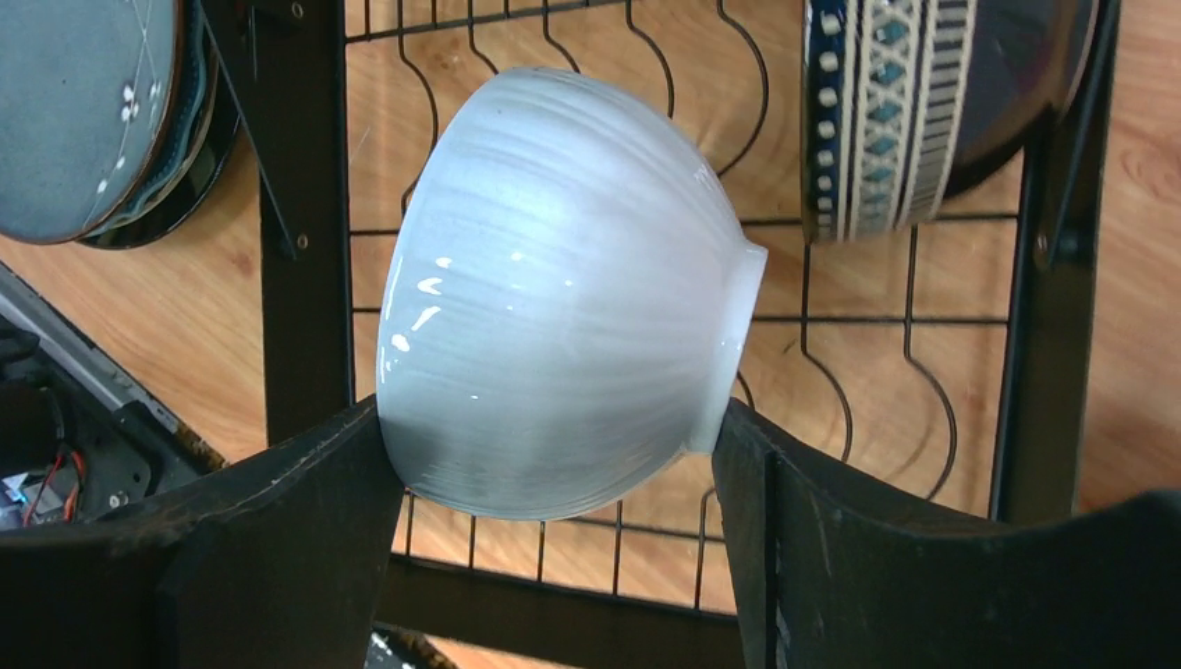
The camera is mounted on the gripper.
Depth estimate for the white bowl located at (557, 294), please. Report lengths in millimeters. 106 mm
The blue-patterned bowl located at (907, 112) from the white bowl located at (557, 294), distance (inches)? 3.9 in
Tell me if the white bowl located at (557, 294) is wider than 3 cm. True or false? true
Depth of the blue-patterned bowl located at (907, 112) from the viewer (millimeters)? 141 mm
